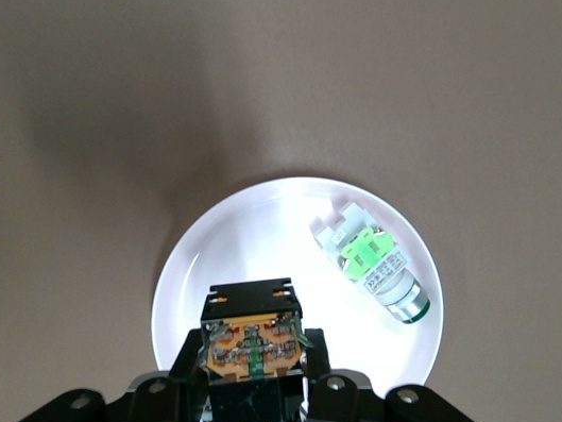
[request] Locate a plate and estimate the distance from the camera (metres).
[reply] (258, 235), 0.26 m
